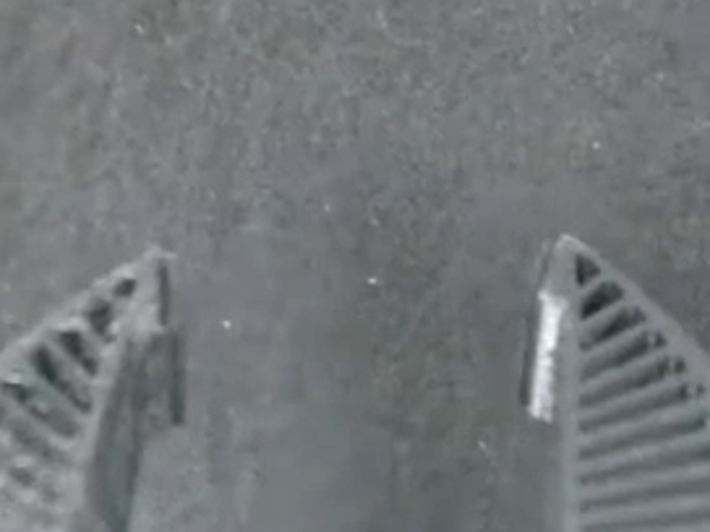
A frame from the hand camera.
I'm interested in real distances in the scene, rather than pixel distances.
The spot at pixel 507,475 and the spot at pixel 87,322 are 6.9 cm apart.
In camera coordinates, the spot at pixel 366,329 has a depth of 16.5 cm.
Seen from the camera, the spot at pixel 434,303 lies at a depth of 16.6 cm.
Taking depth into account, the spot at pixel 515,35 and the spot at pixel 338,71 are 2.7 cm apart.
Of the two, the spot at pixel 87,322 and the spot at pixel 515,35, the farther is the spot at pixel 515,35.
